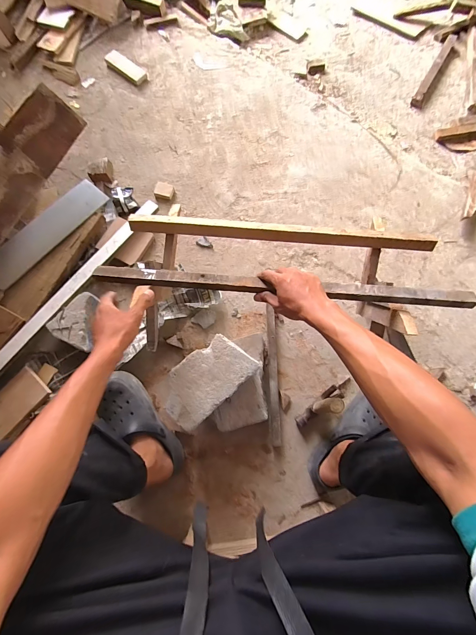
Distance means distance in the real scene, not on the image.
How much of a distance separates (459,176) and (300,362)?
81.2 centimetres

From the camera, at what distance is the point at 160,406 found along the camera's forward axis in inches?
28.72

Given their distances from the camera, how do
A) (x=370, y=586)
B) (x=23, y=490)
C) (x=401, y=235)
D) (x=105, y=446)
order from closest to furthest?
(x=23, y=490) → (x=370, y=586) → (x=105, y=446) → (x=401, y=235)

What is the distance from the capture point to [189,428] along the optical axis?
1.965 ft

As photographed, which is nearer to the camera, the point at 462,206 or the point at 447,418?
the point at 447,418

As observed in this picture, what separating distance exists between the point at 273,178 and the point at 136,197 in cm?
42.6

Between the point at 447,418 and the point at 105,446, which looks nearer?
the point at 447,418

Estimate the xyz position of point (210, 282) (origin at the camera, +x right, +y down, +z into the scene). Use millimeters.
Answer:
(-51, -65, 532)

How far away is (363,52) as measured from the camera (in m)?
1.06

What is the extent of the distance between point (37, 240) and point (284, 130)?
2.682ft

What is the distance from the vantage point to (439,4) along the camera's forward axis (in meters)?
1.08

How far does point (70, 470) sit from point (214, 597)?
0.755 feet

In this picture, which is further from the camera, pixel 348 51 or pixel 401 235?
pixel 348 51

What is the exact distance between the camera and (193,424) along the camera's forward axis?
0.60 meters

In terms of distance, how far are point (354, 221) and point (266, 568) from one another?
0.84 meters

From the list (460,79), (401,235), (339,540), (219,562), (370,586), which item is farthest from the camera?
(460,79)

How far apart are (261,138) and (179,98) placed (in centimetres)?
32.2

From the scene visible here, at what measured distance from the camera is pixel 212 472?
0.69m

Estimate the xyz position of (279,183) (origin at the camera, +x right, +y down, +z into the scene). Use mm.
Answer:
(128, -415, 892)

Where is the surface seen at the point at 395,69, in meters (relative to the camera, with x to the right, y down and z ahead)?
(0.570, -0.895, 1.041)

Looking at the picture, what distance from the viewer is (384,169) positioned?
2.934 ft

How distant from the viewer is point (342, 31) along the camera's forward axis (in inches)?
42.86

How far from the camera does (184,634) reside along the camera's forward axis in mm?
298
